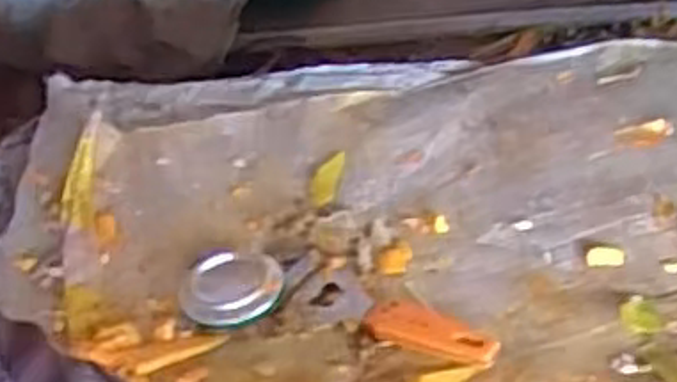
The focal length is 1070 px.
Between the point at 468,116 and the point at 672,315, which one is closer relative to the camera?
the point at 672,315

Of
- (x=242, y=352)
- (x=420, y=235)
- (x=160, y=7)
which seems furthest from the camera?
(x=160, y=7)

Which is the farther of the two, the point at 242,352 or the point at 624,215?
the point at 624,215

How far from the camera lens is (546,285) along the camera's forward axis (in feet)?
2.25

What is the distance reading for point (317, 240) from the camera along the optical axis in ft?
2.39

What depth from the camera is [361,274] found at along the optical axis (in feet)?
2.30

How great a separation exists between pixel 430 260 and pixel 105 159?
0.799 feet

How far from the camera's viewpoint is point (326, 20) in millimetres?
1545

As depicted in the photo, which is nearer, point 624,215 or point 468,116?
point 624,215

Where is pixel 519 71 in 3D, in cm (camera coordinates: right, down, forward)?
(15.0, -9.9, 87.5)

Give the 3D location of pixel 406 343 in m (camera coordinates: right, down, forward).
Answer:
(0.041, 0.091, 0.643)

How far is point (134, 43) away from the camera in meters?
1.41

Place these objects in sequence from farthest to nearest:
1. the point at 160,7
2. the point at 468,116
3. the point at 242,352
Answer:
1. the point at 160,7
2. the point at 468,116
3. the point at 242,352

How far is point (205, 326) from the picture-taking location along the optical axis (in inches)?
26.15

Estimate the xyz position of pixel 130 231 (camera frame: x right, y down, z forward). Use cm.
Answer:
(-13.7, 2.6, 73.7)

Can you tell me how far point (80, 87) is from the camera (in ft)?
2.90

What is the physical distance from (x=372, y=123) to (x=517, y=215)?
155 millimetres

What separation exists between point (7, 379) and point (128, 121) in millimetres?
550

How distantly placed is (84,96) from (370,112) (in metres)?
0.23

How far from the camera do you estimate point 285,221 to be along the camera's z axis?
74.2 centimetres

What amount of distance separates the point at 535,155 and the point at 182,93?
0.29 meters

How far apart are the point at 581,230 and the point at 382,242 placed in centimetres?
13.7

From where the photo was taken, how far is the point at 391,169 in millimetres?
789
